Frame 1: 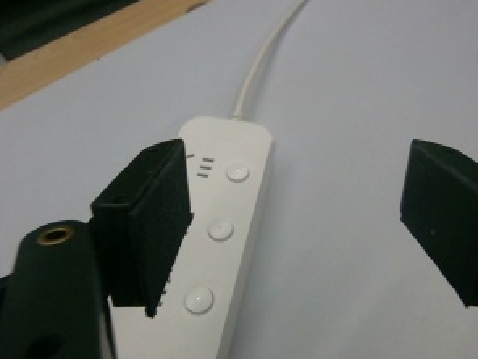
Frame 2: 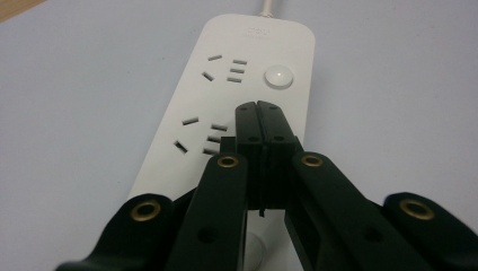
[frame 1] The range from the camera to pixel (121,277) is 80 mm.
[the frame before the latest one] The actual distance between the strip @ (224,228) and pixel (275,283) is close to 50 mm.
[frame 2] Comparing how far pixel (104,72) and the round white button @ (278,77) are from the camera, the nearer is the round white button @ (278,77).
